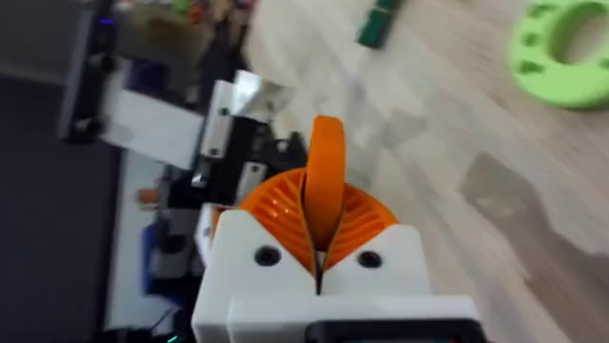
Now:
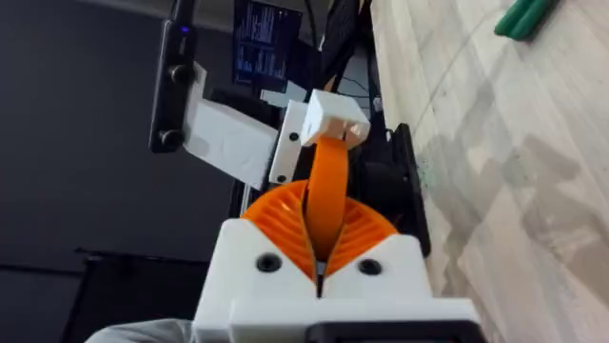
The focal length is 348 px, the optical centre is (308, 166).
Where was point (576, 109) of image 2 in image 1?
[418, 84]
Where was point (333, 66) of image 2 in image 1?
hidden
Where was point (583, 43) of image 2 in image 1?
[415, 44]
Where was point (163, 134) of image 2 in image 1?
[78, 122]
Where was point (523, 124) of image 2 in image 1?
[388, 103]
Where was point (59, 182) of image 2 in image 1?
out of view
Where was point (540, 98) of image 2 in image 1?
[396, 83]
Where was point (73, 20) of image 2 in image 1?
out of view
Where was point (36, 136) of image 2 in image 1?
out of view
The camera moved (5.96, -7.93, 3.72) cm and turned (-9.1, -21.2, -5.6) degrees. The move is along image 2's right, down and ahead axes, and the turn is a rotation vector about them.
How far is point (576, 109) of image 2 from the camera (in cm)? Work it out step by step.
Same point in image 1: (418, 84)
Lens distortion: small
With the camera's turn undone = (418, 84) rotated by (9.1, 21.2, 5.6) degrees = (614, 17)
Parallax in y = 17 - 109 = -92 px
Pixels from centre = 17 - 166 = -149 px
Depth = (focal length * move down - pixels from centre * move ahead) / parallax = (348 * (-7.93) - (-149) * 3.72) / (-92) = (-2759.64 - (-554.28)) / (-92) = -2205.36 / (-92) = 24.0 cm
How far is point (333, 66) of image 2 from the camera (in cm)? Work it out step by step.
Same point in image 1: hidden, so can't triangulate
Estimated depth ~ 118.2 cm
